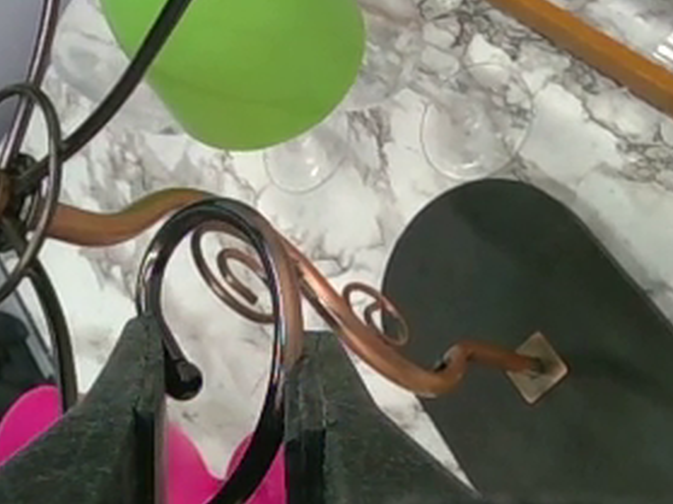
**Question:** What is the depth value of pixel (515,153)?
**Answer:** The camera sees pixel (515,153) at a depth of 20.2 inches.

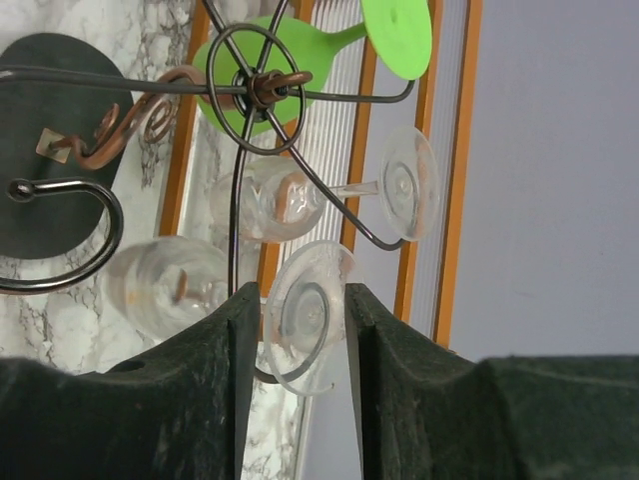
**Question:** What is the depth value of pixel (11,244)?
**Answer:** The camera sees pixel (11,244) at a depth of 13.7 inches.

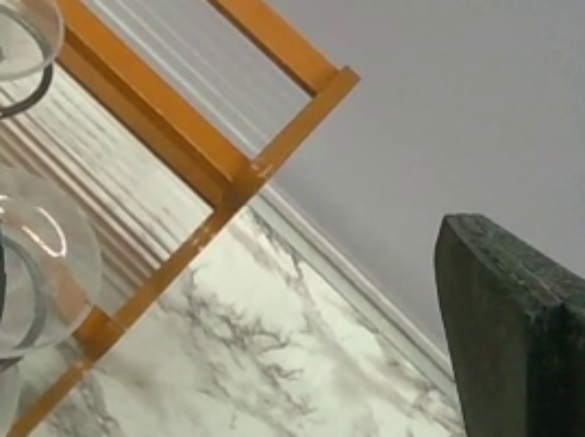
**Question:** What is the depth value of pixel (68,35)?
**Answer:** The camera sees pixel (68,35) at a depth of 15.2 inches.

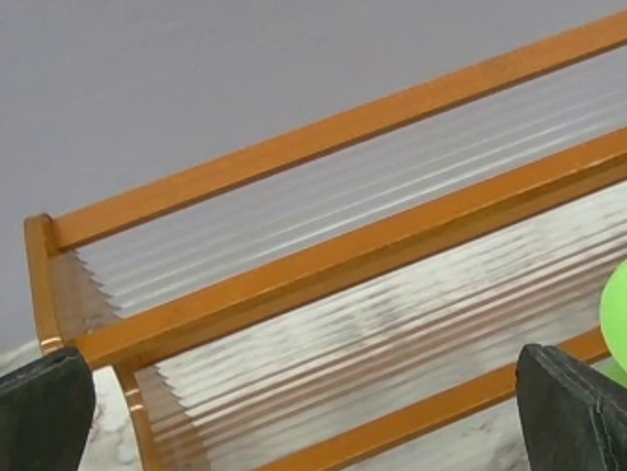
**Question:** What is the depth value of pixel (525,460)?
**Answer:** The camera sees pixel (525,460) at a depth of 22.8 inches.

